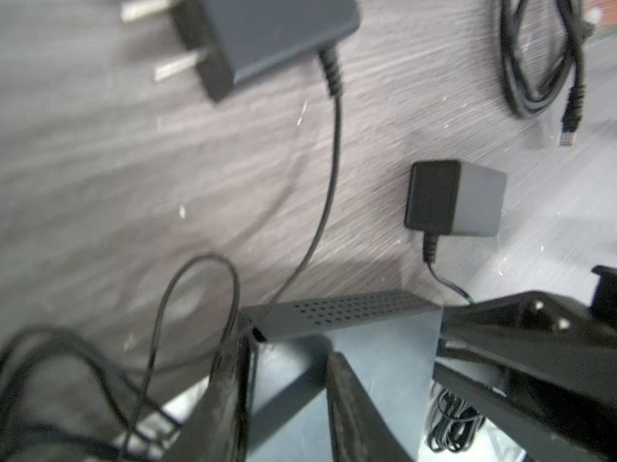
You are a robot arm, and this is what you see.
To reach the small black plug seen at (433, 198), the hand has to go right.
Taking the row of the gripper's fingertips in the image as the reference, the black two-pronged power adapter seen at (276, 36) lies above it.
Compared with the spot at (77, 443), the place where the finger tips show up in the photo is higher.
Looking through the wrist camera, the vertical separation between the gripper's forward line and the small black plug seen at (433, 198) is 4 cm up.
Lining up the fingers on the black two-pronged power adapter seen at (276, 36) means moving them 0 cm left and 10 cm up.
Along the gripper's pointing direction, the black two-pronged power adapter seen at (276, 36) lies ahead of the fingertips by 2 cm.
